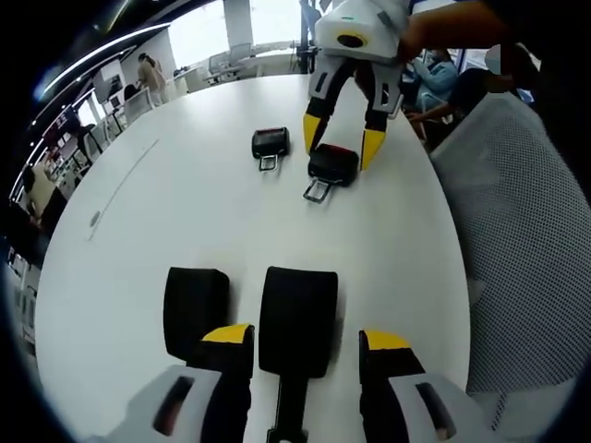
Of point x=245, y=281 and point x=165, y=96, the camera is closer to point x=245, y=281.
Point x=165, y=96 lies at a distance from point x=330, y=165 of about 3714 mm.
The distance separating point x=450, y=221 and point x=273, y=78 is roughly 641 mm.
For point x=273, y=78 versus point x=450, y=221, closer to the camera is point x=450, y=221.
